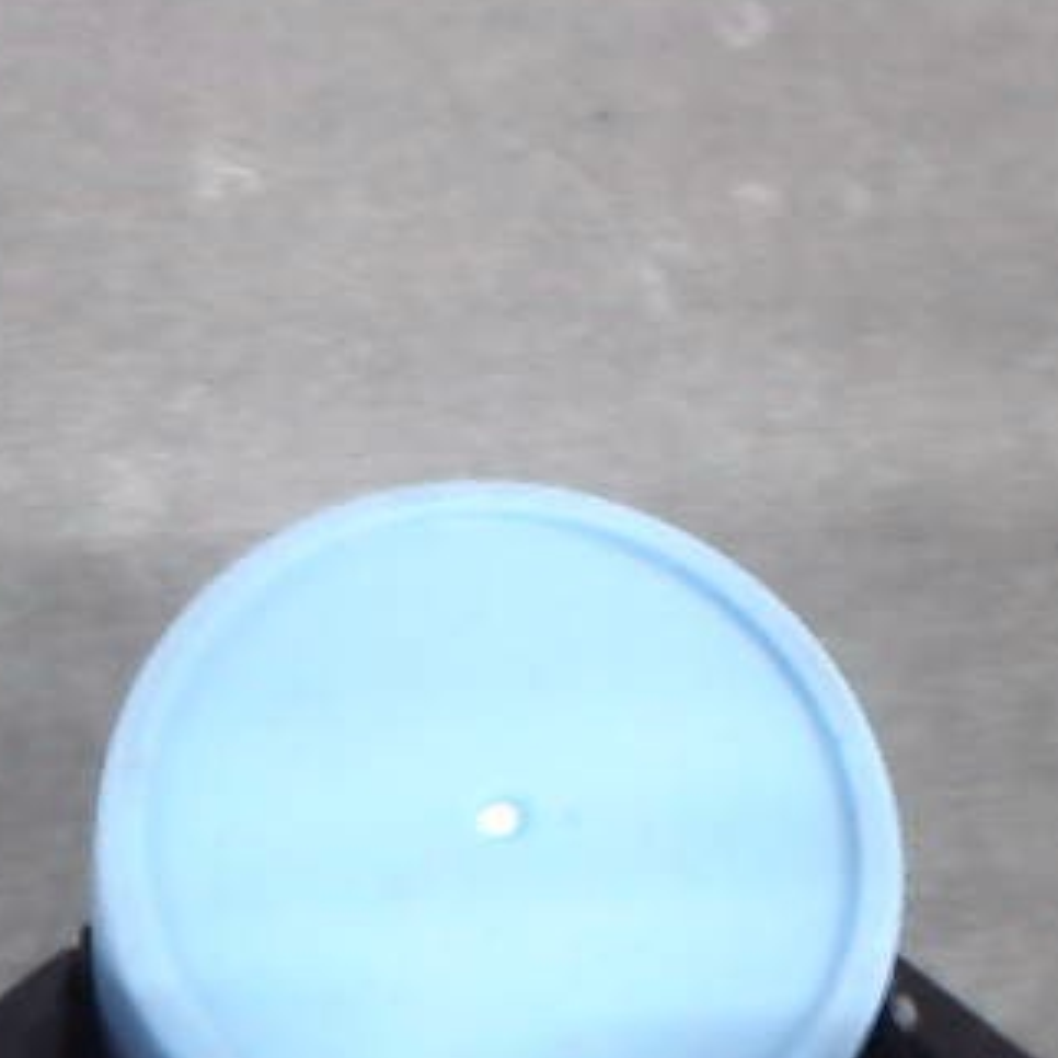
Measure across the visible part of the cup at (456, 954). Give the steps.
Real span: about 5.4 cm
Endpoints: (96, 954), (892, 954)
Apparent span = 892 - 96 = 796 px
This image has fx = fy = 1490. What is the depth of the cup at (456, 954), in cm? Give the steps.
Distance = focal length * real span / apparent span = 1490 * 5.4 / 796 = 10.1 cm
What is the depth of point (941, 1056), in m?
0.105
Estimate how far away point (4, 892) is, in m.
0.214
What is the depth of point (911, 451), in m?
0.265
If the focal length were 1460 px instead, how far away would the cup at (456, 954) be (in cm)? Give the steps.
Distance = focal length * real span / apparent span = 1460 * 5.4 / 796 = 9.9 cm
